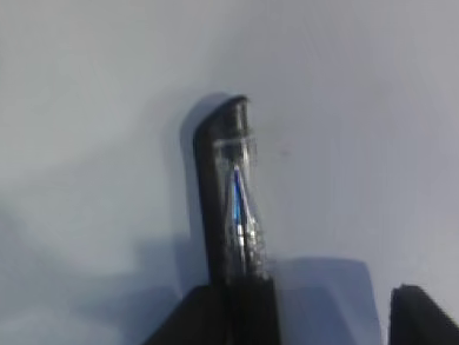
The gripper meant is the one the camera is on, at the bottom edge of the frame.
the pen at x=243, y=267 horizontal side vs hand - left
